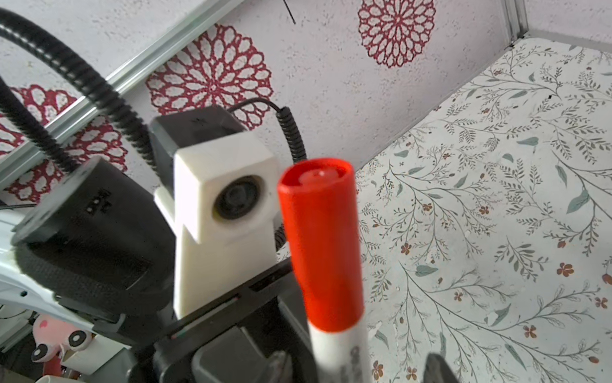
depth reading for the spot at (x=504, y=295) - 37 centimetres
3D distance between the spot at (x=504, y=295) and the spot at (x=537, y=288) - 4 centimetres
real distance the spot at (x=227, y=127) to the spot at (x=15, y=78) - 60 centimetres
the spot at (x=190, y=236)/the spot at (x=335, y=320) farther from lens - the spot at (x=190, y=236)
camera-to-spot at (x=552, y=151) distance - 43 centimetres
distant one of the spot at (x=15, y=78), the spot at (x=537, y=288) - the spot at (x=15, y=78)
